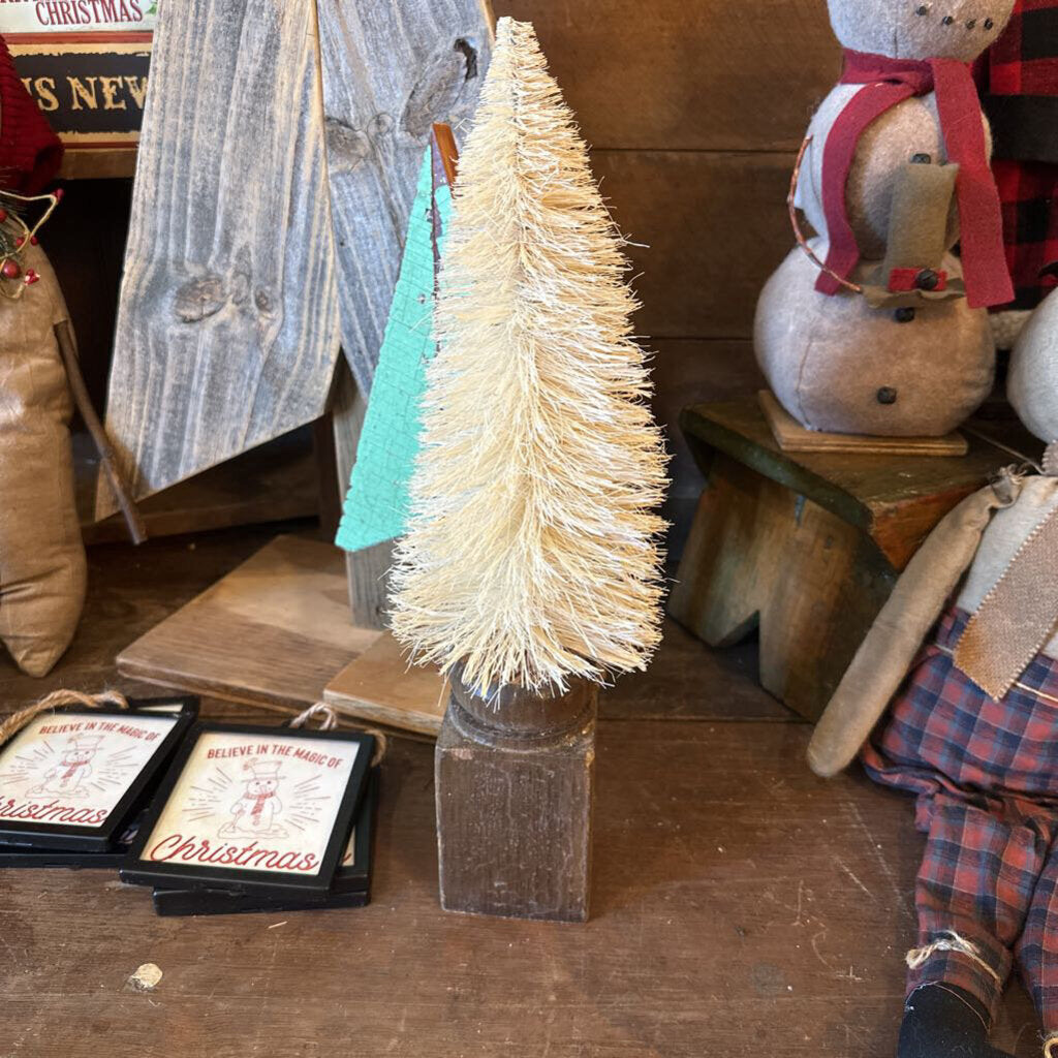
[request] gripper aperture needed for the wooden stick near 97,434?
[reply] about 0.4in
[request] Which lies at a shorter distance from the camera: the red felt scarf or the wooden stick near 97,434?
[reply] the red felt scarf
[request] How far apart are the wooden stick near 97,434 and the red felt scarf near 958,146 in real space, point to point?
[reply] about 22.7in
